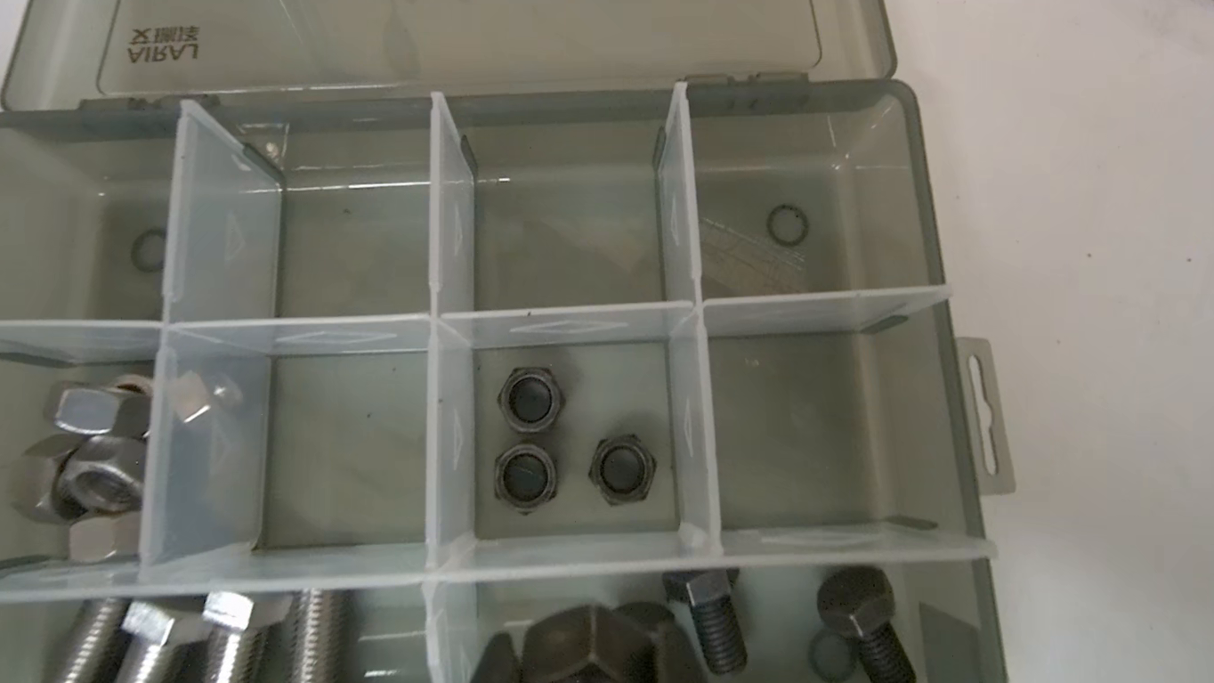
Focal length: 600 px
Q: Next: the silver nut near (x=622, y=466) or the black nut near (x=586, y=666), which is closer to the camera?
A: black nut
Q: Quick check: width of the silver nut near (x=622, y=466) (centimeters)? Number only.
A: 2.3
